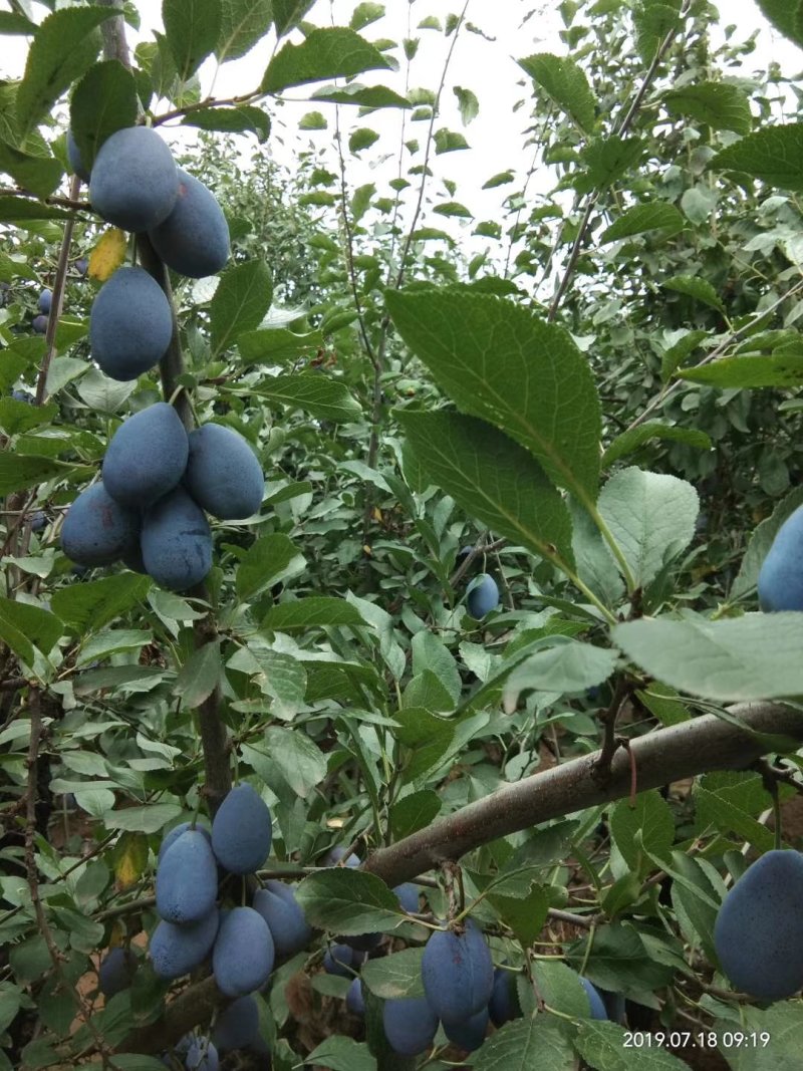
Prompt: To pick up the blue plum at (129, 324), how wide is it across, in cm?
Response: 3.4 centimeters

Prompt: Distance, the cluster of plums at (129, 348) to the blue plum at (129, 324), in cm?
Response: Estimated: 1.0 centimeters.

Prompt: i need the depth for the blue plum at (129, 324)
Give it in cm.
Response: The camera is 44.3 centimeters from the blue plum at (129, 324).

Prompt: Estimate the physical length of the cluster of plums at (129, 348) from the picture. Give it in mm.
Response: I'd put the cluster of plums at (129, 348) at 192 millimeters.

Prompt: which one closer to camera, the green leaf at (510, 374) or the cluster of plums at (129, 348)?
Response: The nearer one is the green leaf.

